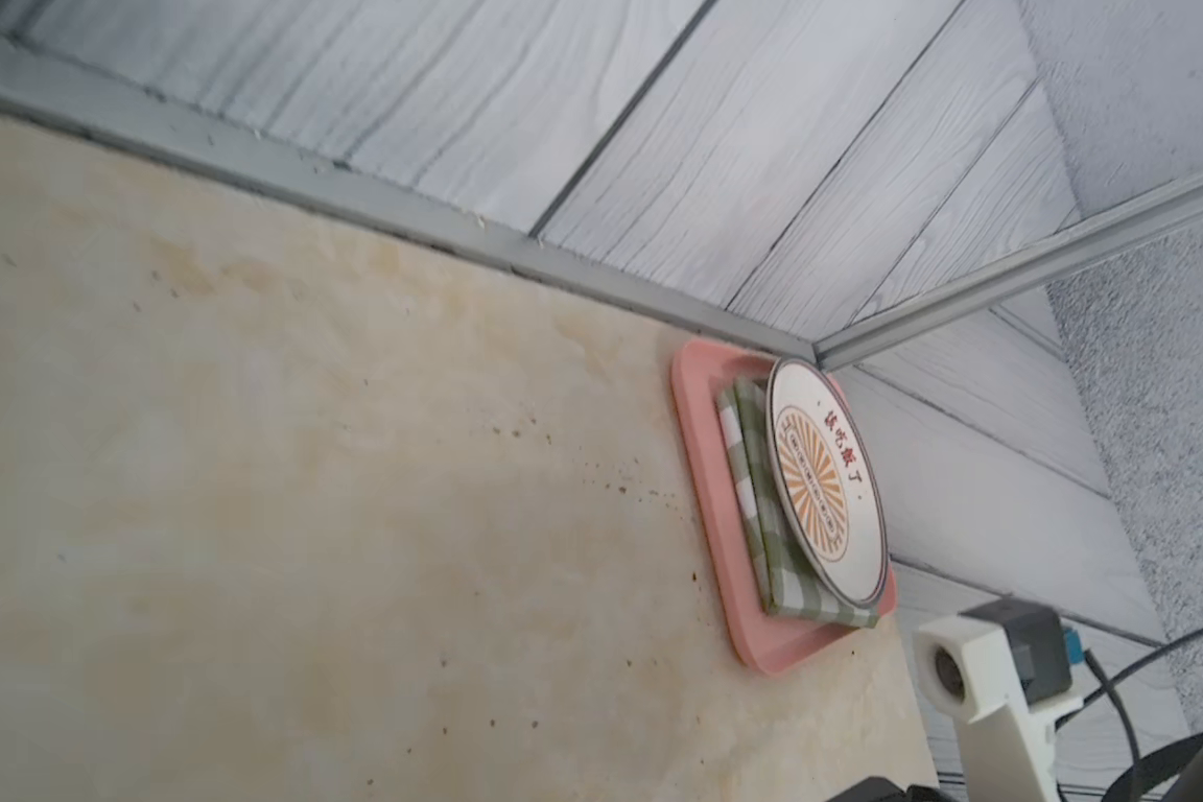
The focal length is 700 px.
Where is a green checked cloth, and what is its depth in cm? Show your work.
Position in the image: (796, 592)
Edges: (716, 402), (827, 622)
Apparent span = √((827 - 716)² + (622 - 402)²) = 246 px
Actual span ≈ 17.0 cm
Depth = focal length × actual span / apparent span = 700 × 17.0 / 246 = 48.4 cm
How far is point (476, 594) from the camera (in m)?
0.300
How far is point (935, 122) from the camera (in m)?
0.430
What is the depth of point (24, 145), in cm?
20.8
